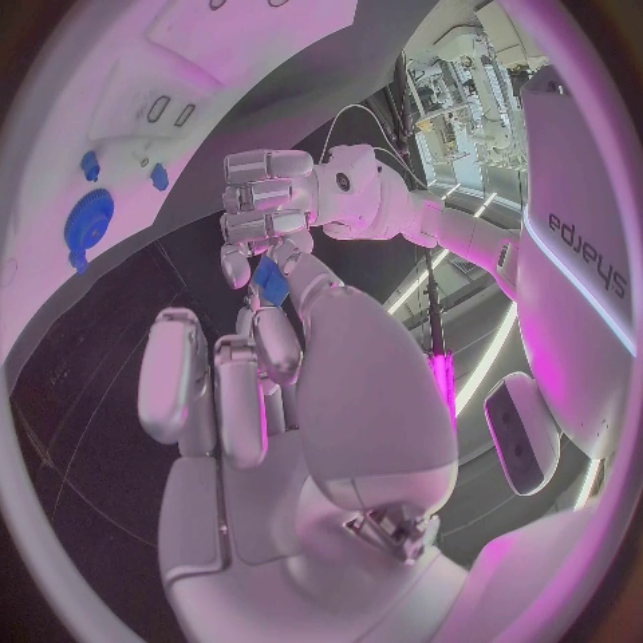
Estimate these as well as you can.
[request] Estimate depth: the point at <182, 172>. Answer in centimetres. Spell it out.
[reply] nineteen centimetres
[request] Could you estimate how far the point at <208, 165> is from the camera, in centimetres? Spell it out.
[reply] twenty-four centimetres
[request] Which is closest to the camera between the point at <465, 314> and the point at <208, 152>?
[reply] the point at <208, 152>
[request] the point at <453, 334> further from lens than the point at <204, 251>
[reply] yes
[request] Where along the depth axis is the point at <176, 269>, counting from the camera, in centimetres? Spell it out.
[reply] seventy-one centimetres
